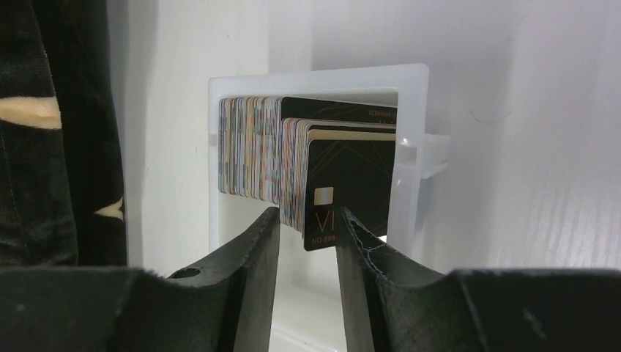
Q1. Depth reading at the surface at (159,243)?
A1. 359 millimeters

Q2. what is distance of the surface at (211,42) to the camera
A2. 282 millimeters

Q3. When you look at this photo, can you tell me which of the two, the surface at (414,270) or the surface at (337,309), is positioned farther away from the camera that took it?
A3. the surface at (337,309)

Q4. Tell me if the surface at (234,188) is beyond 73 millimeters from the camera.
A4. yes

Q5. Along the viewing direction, how far away is the surface at (326,285)?
A5. 245 millimeters

Q6. Depth of the surface at (198,185) from the viewer?
A6. 312 millimeters

Q7. What's the 3D distance the surface at (337,309) to the surface at (414,270)?
A7. 184 millimeters

Q8. Distance between the surface at (211,42) and the surface at (198,185) please
A8. 134 millimeters

